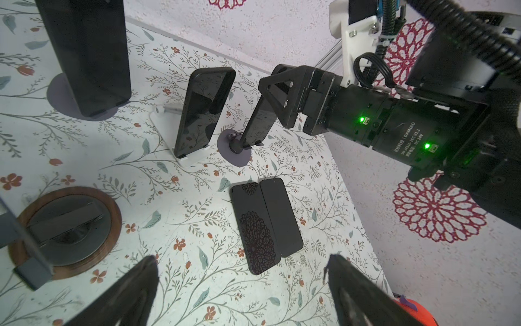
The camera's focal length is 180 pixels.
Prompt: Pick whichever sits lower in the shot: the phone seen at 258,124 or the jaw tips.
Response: the jaw tips

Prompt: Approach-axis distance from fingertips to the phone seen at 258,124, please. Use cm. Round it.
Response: 24 cm

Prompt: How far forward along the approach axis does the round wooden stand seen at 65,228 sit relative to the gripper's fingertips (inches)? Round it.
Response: 3 in

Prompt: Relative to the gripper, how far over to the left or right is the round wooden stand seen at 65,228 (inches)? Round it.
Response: left 7 in

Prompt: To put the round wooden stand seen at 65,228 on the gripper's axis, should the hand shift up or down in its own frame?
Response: down

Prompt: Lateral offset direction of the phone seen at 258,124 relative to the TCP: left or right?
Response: right

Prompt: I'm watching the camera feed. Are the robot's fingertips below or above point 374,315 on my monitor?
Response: above

